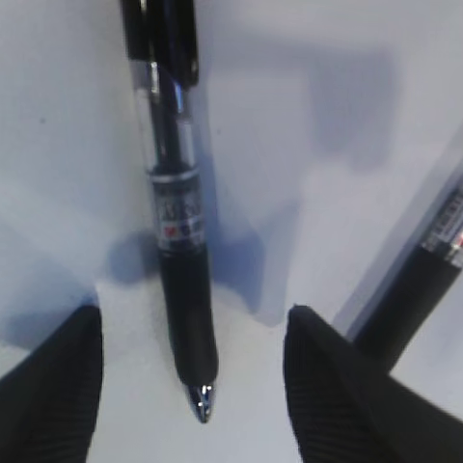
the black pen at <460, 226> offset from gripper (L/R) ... 3 inches right.
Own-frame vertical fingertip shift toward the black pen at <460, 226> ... Up.
